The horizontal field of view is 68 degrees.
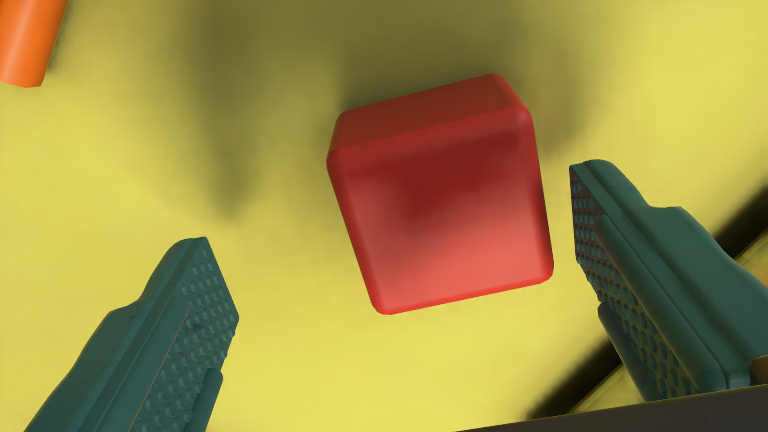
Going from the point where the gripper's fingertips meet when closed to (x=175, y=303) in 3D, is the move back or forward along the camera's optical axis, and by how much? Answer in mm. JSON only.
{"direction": "back", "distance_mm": 29}

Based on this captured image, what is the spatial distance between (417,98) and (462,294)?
56mm

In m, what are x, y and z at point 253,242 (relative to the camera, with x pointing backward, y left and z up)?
(-0.195, 0.044, -0.009)

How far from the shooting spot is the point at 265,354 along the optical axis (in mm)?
217

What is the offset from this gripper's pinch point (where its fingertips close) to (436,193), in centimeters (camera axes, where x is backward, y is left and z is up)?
(1.2, -1.1, 1.4)

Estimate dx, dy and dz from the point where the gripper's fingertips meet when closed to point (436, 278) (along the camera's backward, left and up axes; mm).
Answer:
(0, -12, -9)

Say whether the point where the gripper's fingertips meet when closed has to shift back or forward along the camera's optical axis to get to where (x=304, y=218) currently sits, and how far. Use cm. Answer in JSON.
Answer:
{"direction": "forward", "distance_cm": 3.7}

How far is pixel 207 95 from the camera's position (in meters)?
0.171

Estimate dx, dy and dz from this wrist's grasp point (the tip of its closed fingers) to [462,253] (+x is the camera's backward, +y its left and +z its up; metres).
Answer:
(0.004, -0.018, -0.002)

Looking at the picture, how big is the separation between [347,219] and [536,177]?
0.048 meters

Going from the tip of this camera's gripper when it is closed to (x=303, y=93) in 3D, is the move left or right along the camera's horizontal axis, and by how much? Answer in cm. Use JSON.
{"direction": "left", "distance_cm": 2.6}

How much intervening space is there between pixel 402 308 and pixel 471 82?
2.59 inches

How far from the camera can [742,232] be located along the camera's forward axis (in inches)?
7.56

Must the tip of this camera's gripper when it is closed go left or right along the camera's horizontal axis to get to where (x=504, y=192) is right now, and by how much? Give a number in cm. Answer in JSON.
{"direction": "right", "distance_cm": 2.7}

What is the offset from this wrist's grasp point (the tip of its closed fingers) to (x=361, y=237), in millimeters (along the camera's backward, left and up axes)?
(5, 8, 3)

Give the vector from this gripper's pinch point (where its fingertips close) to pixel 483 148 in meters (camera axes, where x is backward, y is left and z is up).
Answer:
(0.017, -0.021, 0.024)

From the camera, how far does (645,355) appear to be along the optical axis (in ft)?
0.357

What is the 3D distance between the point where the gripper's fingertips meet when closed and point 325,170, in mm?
42

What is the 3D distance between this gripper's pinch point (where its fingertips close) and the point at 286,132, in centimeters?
5.2

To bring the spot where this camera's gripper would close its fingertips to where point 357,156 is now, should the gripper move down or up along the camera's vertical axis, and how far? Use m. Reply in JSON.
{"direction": "up", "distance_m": 0.022}
